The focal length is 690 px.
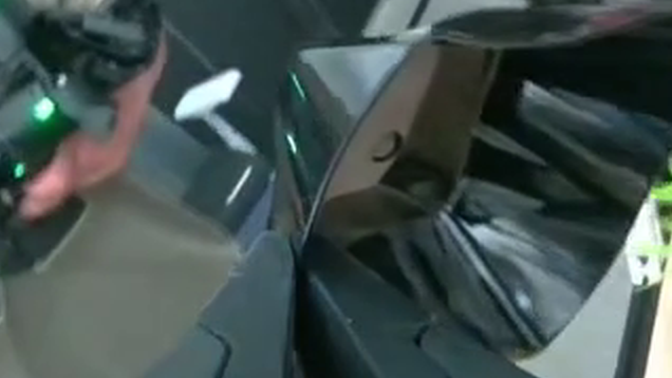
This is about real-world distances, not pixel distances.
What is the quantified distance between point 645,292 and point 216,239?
18.34 inches

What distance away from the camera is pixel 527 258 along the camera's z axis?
146 millimetres

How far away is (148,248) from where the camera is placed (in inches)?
30.02

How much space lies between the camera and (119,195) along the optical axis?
2.441 ft

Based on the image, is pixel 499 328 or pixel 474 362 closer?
pixel 474 362

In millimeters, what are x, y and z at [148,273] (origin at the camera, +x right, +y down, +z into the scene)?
(-212, 95, 762)

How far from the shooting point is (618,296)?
1.889 feet

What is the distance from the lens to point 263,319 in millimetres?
75

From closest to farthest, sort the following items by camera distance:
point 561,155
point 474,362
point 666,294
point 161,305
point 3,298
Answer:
1. point 474,362
2. point 561,155
3. point 666,294
4. point 3,298
5. point 161,305

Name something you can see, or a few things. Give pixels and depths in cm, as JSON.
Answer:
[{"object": "square black plate", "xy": [523, 167], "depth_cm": 14.3}]

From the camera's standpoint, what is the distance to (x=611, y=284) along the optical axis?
1.926 feet

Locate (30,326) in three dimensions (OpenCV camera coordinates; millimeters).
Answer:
(-312, 141, 672)

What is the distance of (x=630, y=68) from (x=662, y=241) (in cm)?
48.2

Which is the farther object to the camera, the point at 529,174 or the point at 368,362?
the point at 529,174

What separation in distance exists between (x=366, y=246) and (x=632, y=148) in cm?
5.4

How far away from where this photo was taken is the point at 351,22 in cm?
329.2

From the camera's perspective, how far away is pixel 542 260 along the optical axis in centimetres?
14.6
